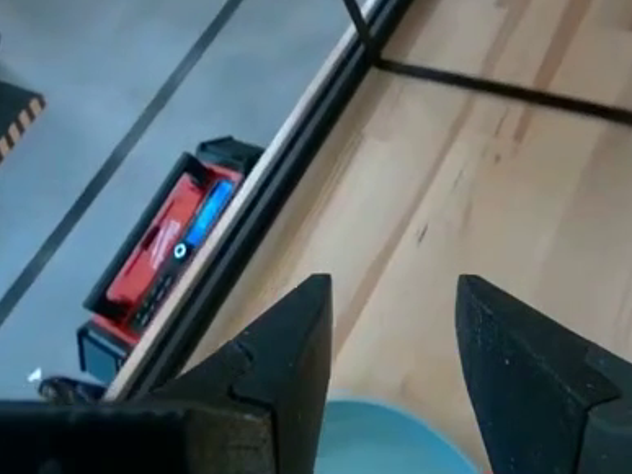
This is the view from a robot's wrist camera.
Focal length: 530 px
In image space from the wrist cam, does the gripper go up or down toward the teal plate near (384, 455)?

down

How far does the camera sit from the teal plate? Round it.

around 0.29 m

